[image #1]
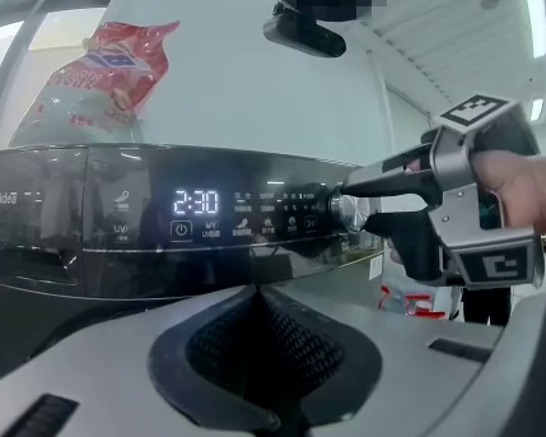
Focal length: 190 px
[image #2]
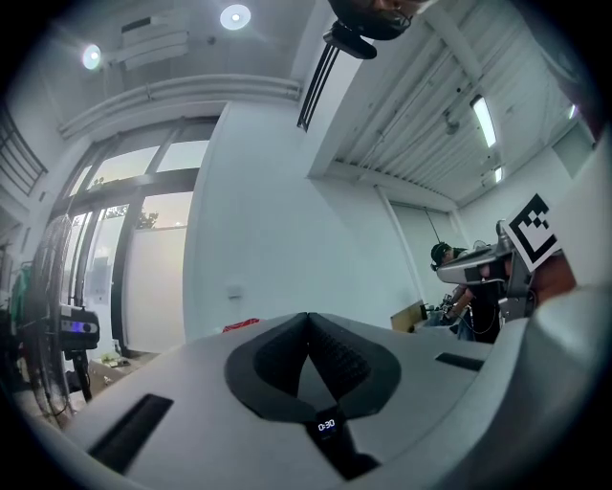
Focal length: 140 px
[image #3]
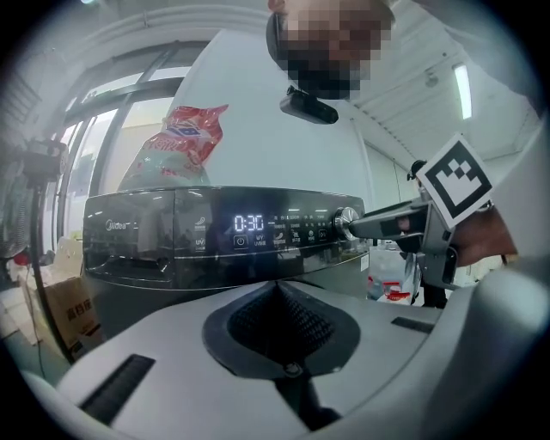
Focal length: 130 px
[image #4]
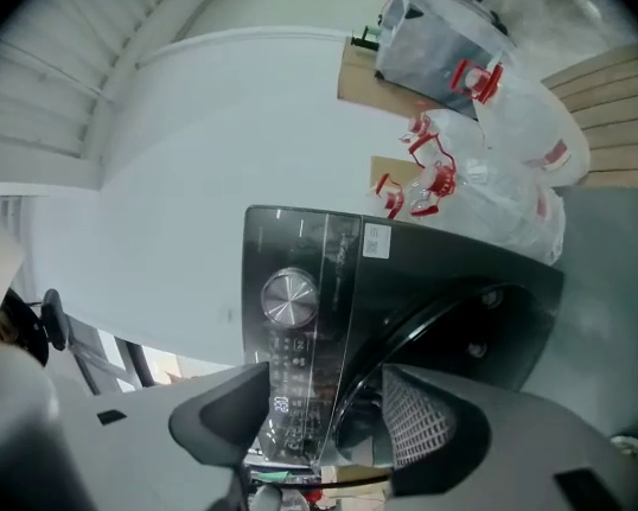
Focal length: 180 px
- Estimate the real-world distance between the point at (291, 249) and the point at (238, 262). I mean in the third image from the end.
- Estimated: 44.7 cm.
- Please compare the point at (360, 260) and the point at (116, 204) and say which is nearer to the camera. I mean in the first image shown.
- Looks like the point at (116, 204).
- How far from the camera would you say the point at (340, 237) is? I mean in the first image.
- Close to 24.5 cm.
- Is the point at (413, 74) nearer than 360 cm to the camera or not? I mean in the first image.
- yes
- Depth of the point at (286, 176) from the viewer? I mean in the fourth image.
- Estimated at 95.4 cm.
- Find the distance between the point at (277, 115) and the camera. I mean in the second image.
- Estimated at 208.5 cm.
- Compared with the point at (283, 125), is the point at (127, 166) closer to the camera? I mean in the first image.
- yes
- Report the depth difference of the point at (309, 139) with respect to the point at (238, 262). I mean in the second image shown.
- 40.4 cm farther.
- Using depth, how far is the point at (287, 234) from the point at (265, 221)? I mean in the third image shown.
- Close to 3.8 cm.
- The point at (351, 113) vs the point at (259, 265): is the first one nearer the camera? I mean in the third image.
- no
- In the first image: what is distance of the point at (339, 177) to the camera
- Somewhere near 24.8 cm.
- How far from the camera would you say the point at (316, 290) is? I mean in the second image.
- Close to 117.9 cm.
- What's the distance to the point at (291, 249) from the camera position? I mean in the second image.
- That's 124.3 cm.
